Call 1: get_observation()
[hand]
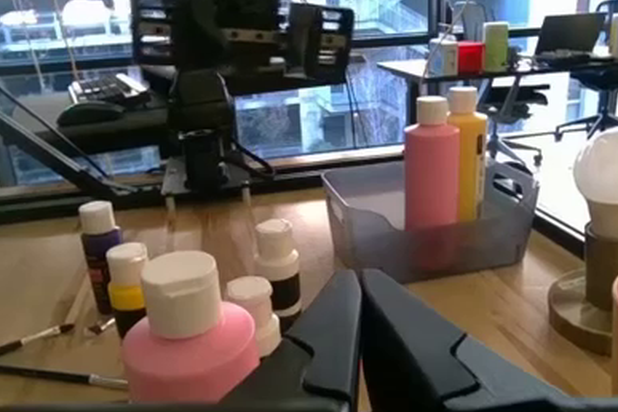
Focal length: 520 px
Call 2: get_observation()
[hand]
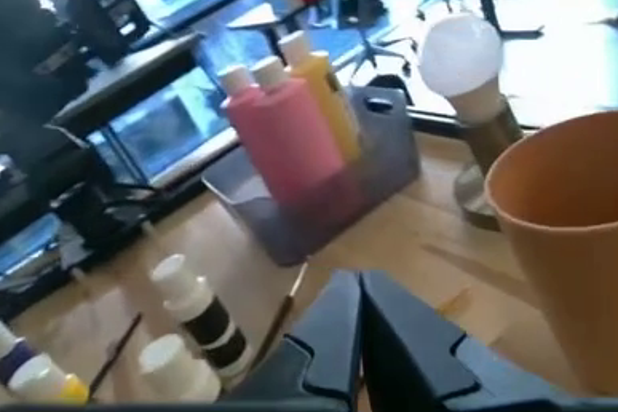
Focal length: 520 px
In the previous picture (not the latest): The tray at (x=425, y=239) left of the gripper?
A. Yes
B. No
B
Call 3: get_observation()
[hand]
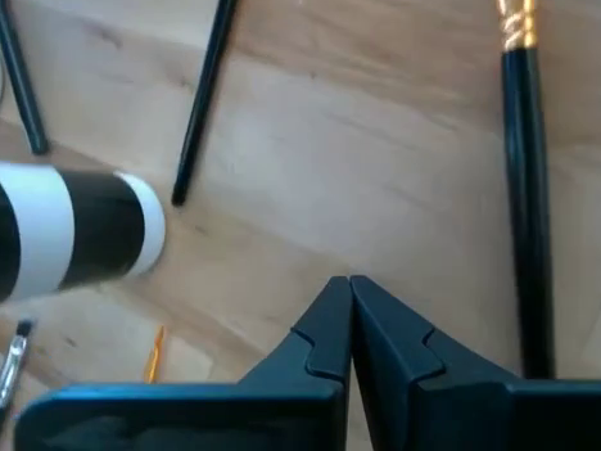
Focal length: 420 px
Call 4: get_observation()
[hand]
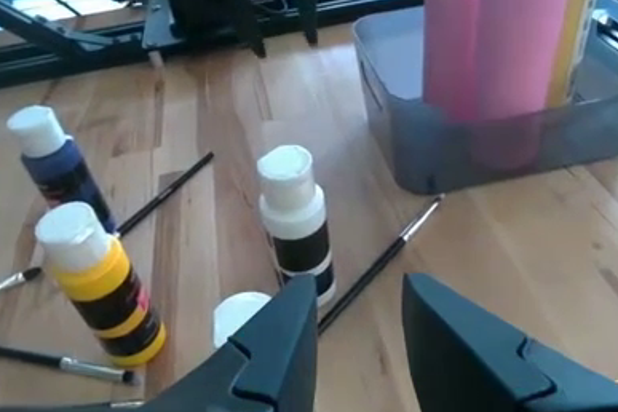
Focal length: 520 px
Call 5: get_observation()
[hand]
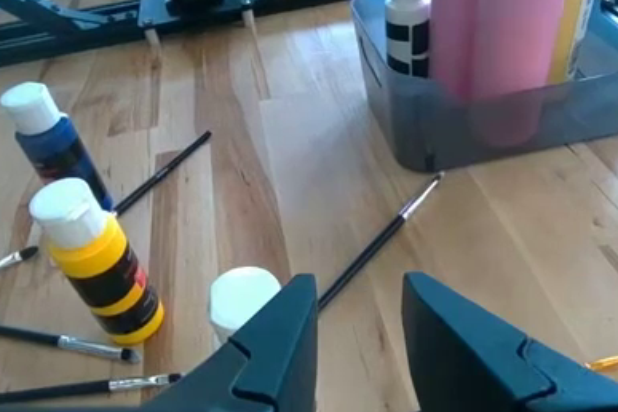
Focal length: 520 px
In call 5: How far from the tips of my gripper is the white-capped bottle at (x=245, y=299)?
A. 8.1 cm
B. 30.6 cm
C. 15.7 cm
A
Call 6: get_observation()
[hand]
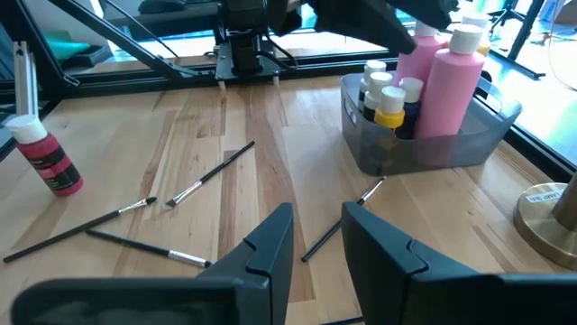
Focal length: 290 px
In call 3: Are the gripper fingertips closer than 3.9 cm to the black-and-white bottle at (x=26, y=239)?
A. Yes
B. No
B
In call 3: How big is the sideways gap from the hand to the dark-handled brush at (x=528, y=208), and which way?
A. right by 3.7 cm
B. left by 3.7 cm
A
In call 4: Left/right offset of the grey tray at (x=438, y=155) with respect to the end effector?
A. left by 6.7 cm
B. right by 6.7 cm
B
